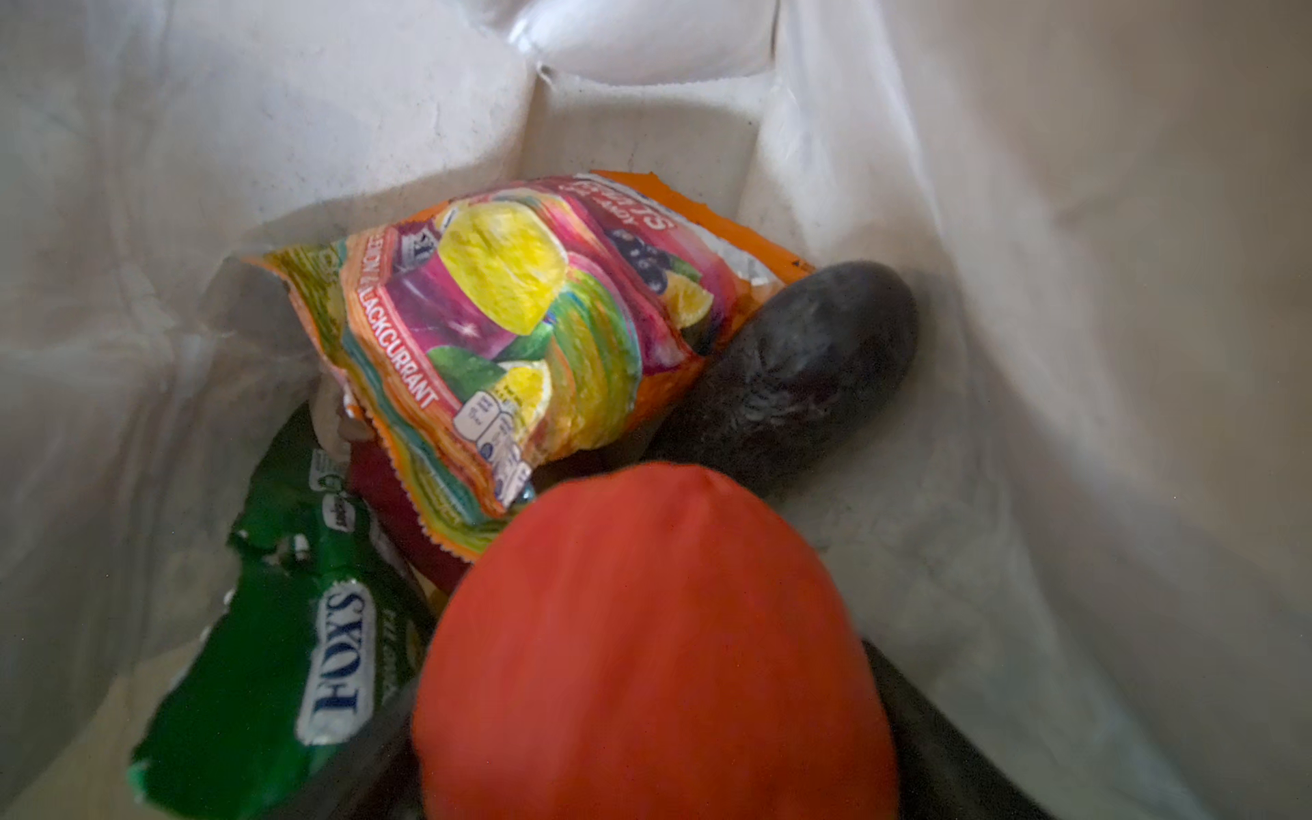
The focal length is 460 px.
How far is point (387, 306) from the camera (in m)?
0.125
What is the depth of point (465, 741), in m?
0.062
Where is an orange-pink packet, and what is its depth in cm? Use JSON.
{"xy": [525, 333], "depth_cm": 11.8}
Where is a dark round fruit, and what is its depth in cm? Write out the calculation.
Location: (801, 363)
Opposite edges: (736, 334), (847, 438)
Size in the image = sqrt((847 - 736)**2 + (438 - 334)**2) = 152 px
Physical size ~ 3.9 cm
Depth = focal length * physical size / size in the image = 460 * 3.9 / 152 = 11.8 cm
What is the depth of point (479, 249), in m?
0.126
